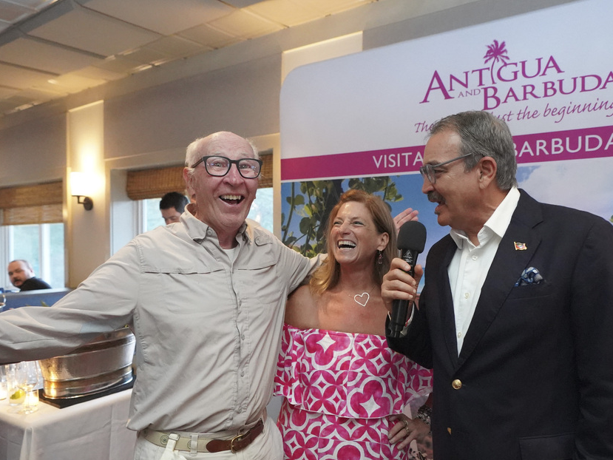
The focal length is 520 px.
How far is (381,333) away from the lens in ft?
6.59

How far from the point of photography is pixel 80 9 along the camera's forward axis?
4311 millimetres

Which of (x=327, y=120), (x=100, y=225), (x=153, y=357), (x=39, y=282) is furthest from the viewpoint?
(x=100, y=225)

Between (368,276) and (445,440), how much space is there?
78 cm

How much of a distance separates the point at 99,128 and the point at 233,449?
609 cm

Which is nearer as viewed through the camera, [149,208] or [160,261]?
[160,261]

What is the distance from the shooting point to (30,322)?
146 cm

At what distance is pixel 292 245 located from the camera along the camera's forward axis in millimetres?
3503

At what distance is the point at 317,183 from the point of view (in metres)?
3.41

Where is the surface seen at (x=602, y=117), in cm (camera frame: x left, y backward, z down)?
(-136, -236, -52)

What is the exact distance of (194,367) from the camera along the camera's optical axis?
164 centimetres

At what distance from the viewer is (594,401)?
4.22 feet

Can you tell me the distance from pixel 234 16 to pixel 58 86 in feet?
10.6

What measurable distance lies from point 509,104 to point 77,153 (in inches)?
243

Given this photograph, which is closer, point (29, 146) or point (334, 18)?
point (334, 18)

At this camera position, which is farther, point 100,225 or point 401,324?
point 100,225

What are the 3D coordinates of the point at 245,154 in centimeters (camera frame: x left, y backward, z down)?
(20, -181, -26)

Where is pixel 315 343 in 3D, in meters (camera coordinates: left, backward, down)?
(-0.04, -2.00, 0.44)

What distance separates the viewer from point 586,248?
1.34 m

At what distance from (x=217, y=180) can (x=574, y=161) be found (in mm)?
1709

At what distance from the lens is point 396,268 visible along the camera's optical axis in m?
1.54

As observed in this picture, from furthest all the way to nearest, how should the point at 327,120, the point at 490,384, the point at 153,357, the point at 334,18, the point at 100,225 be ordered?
the point at 100,225 → the point at 334,18 → the point at 327,120 → the point at 153,357 → the point at 490,384

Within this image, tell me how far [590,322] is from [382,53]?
2.24 meters
